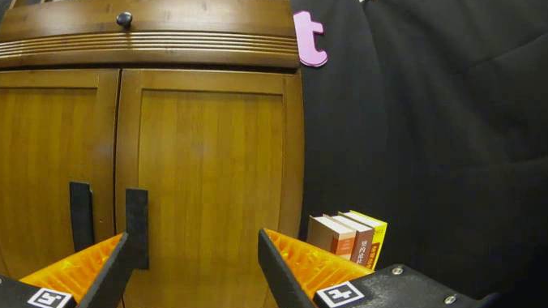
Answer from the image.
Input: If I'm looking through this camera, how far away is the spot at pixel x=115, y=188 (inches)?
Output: 13.3 in
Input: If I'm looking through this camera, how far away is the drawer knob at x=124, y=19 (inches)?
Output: 12.2 in
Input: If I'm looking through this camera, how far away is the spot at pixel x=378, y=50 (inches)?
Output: 50.1 in
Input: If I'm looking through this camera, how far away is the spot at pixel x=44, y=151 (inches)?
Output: 11.6 in
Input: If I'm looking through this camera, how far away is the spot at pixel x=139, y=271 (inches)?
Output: 13.8 in
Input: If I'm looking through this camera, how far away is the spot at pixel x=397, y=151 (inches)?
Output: 47.6 in
